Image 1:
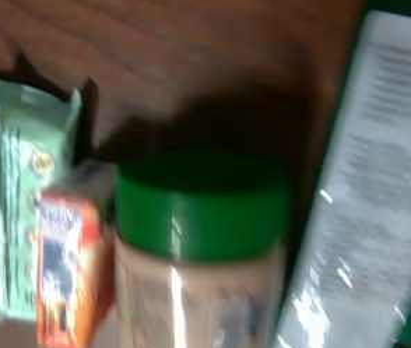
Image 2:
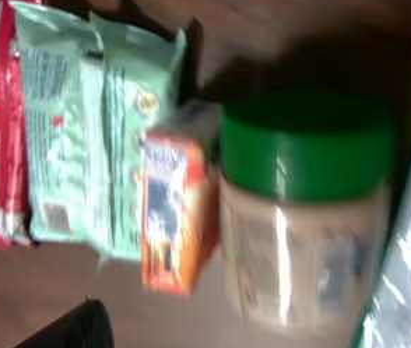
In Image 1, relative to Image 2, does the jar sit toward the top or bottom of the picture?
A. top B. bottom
B
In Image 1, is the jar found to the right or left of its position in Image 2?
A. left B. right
A
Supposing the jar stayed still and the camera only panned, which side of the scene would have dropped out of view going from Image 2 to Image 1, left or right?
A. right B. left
B
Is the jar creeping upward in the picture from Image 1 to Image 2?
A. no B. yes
B
